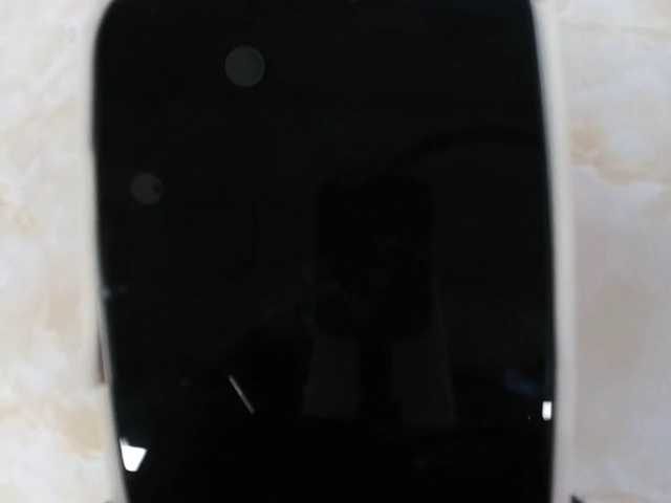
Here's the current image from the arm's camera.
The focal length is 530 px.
> Need depth of the point at (641, 414) from the camera. I need it in cm.
approx. 9.8 cm
> How far from the point at (565, 72) is the point at (641, 414) (cm)?
approx. 7.8 cm
> nearer the camera? the point at (565, 72) or the point at (14, 42)
the point at (565, 72)
> How far off is the point at (367, 318) from whoever took this picture (cm)?
approx. 11.1 cm
> Nearer to camera: the point at (107, 232), or the point at (587, 463)?
the point at (587, 463)
